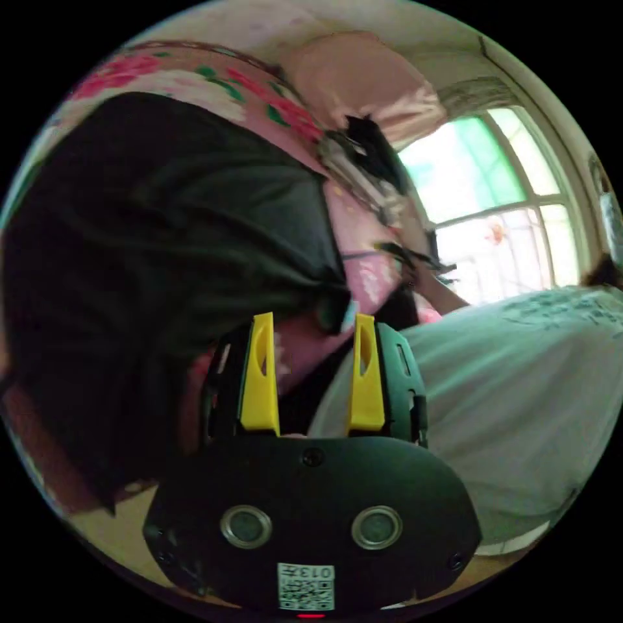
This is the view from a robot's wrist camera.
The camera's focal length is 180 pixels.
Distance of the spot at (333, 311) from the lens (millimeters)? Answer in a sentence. Relative to the camera, the spot at (333, 311) sits at a depth of 376 millimetres.
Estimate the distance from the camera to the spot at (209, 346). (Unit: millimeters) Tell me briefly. The spot at (209, 346) sits 187 millimetres from the camera.
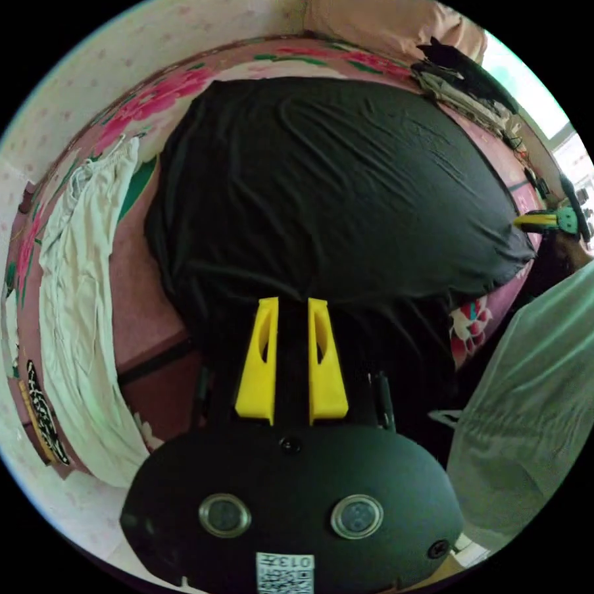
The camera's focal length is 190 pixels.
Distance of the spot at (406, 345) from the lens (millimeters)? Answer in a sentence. Relative to the camera, the spot at (406, 345) sits at a depth of 166 millimetres.
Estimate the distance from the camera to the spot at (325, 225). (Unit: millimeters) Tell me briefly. The spot at (325, 225) sits 180 millimetres from the camera.
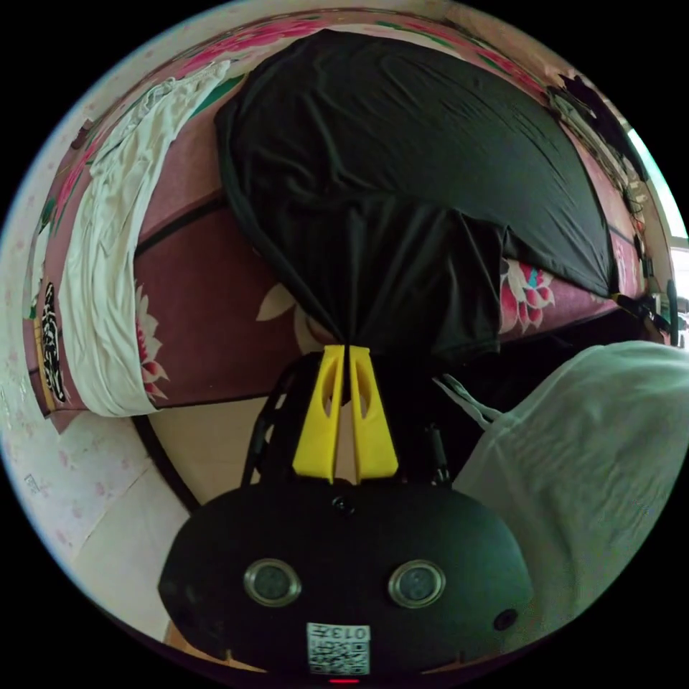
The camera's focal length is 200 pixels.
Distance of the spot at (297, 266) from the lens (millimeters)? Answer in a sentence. Relative to the camera, the spot at (297, 266) sits at a depth of 155 millimetres.
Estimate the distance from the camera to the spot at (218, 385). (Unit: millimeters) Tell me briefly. The spot at (218, 385) sits 186 millimetres from the camera.
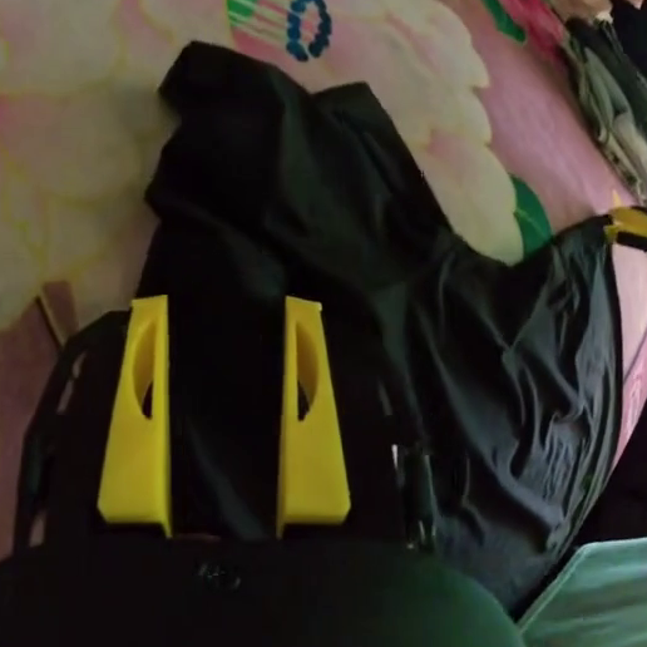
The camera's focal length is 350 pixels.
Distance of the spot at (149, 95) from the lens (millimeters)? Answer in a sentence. Relative to the camera, the spot at (149, 95) sits at a depth of 156 millimetres.
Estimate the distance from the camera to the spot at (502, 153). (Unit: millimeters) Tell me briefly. The spot at (502, 153) sits 312 millimetres from the camera.
